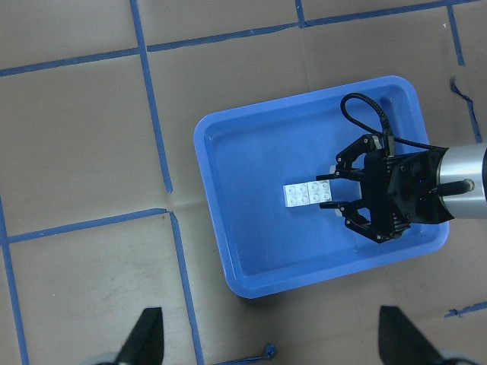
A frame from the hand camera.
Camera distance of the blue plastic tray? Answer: Measured from the camera, the blue plastic tray is 0.530 m away.
